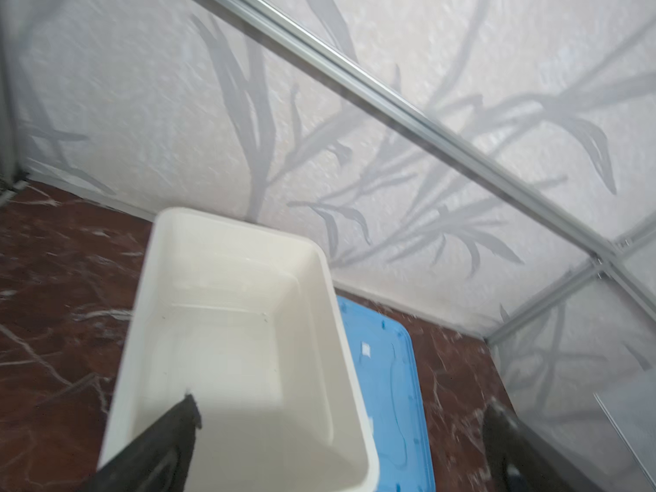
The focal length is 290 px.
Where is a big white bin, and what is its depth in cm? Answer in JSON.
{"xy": [235, 336], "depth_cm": 48.4}
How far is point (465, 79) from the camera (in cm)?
47.7
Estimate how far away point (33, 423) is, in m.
0.317
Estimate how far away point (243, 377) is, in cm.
45.2
